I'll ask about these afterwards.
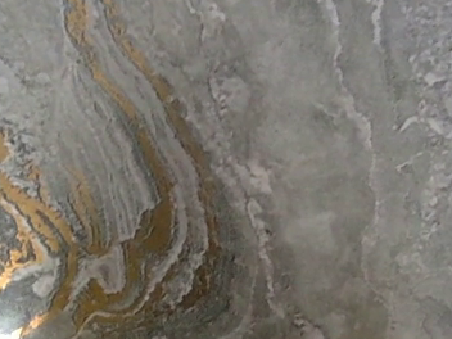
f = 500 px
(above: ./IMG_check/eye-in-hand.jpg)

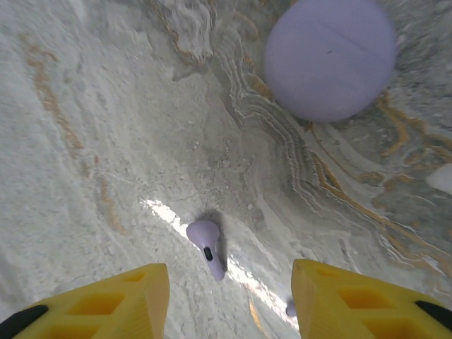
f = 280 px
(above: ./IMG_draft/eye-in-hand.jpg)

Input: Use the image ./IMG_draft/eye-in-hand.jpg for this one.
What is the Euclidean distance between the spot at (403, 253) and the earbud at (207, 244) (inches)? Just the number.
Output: 3.5
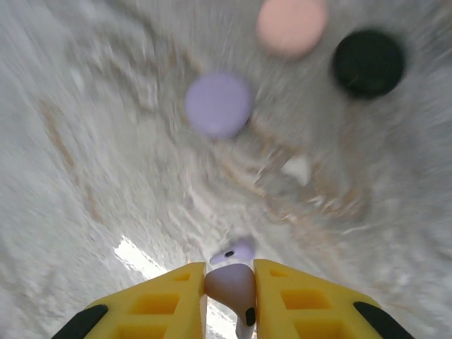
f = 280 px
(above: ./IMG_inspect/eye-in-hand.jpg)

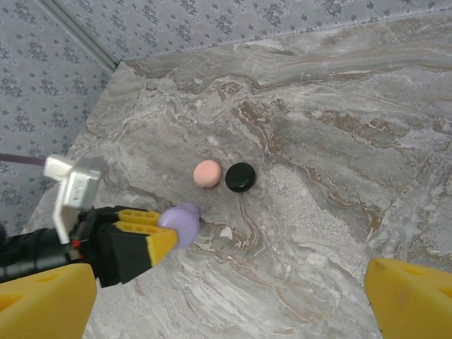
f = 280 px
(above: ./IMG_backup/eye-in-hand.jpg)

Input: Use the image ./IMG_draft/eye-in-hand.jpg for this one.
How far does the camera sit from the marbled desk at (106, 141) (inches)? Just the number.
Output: 5.9
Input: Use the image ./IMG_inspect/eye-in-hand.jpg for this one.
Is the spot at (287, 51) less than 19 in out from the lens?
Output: Yes.
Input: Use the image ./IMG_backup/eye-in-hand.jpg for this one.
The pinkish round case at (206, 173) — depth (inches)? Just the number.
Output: 18.0
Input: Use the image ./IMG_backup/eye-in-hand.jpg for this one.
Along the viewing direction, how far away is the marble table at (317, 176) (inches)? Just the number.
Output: 15.4
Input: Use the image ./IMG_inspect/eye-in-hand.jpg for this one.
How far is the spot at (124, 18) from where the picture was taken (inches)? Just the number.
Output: 9.3
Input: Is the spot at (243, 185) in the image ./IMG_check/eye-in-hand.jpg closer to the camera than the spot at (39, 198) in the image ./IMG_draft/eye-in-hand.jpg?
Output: Yes.
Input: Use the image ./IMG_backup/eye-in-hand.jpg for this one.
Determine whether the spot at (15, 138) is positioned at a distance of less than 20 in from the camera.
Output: No.
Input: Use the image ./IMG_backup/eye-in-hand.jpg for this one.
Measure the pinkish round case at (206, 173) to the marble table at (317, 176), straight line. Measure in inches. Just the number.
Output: 6.9
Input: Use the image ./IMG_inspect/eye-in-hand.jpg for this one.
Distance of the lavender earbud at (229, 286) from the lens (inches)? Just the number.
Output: 3.1
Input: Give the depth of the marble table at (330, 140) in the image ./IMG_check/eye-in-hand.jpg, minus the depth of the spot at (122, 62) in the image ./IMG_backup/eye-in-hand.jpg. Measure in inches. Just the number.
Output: -28.7
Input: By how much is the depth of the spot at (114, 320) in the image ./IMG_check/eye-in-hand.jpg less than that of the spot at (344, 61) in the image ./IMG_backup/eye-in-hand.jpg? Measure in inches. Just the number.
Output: 14.7
